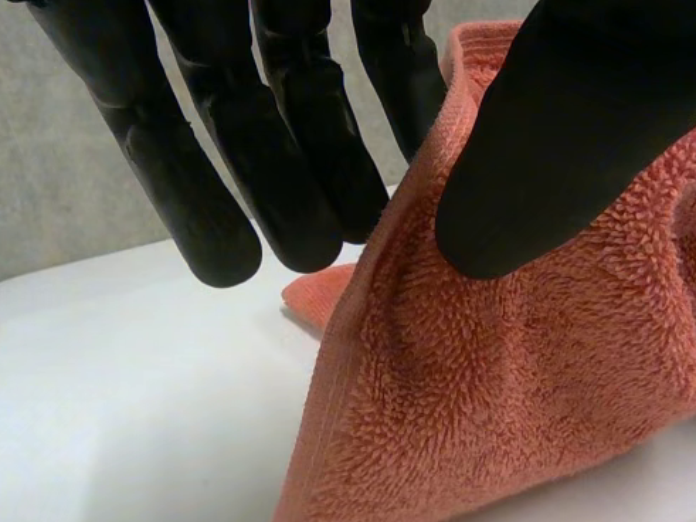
How far does the camera sit from the surface at x=255, y=156?
1: 8.6 centimeters 2: 12.5 centimeters 3: 18.0 centimeters
Answer:
2
What's the spatial distance between the surface at x=254, y=251 and the surface at x=176, y=163?
1: 3.7 centimeters 2: 2.4 centimeters
Answer:
2
Tell me the distance from the viewpoint to the surface at x=319, y=58.
1: 26.2 centimeters 2: 13.9 centimeters
Answer:
2
